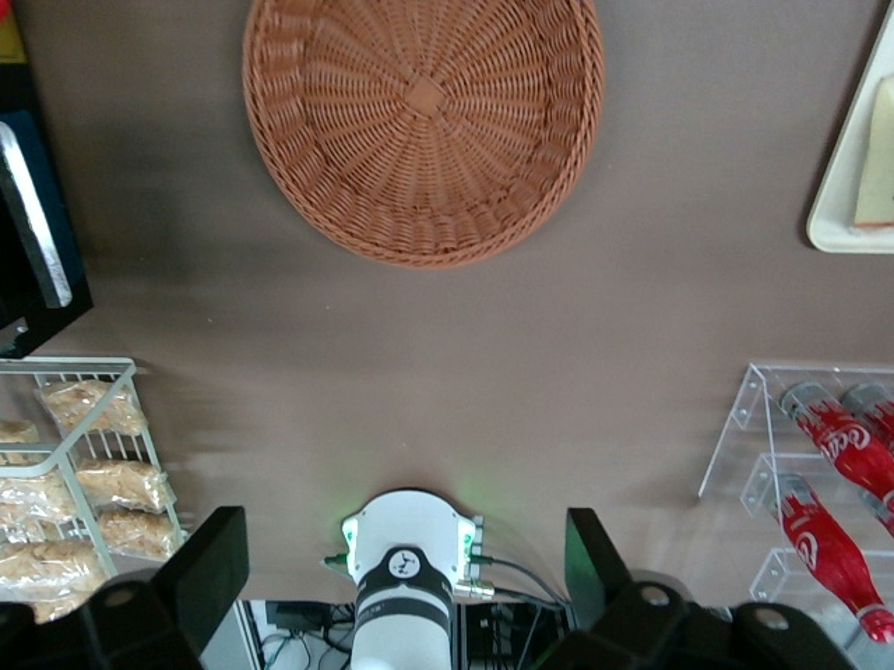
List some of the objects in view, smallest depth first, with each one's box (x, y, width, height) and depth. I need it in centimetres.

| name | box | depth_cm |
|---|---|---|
| black appliance | [0, 49, 92, 310] | 45.2 |
| round wicker basket | [243, 0, 360, 268] | 49.5 |
| white rectangular plate | [807, 3, 87, 251] | 54.4 |
| red soda bottle | [779, 382, 115, 130] | 56.9 |
| red soda bottle | [777, 473, 117, 170] | 57.2 |
| plastic wrapped bread | [0, 469, 77, 54] | 58.2 |
| plastic wrapped bread | [39, 380, 108, 57] | 60.5 |
| plastic wrapped bread | [0, 420, 39, 24] | 63.0 |
| plastic wrapped bread | [0, 540, 106, 62] | 63.1 |
| white wire basket | [0, 357, 161, 219] | 64.1 |
| plastic wrapped bread | [77, 459, 98, 55] | 65.7 |
| plastic wrapped bread | [98, 509, 82, 52] | 68.8 |
| clear acrylic rack | [698, 363, 196, 307] | 70.5 |

